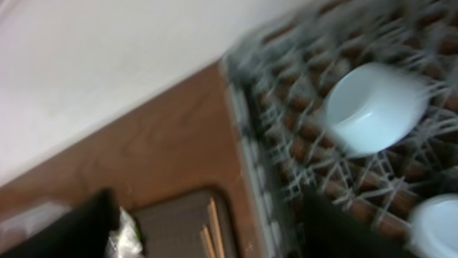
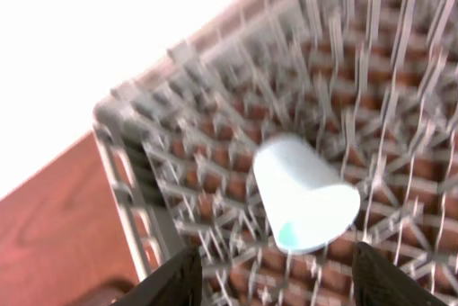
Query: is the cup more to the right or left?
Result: right
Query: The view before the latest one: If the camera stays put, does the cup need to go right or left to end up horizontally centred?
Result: left
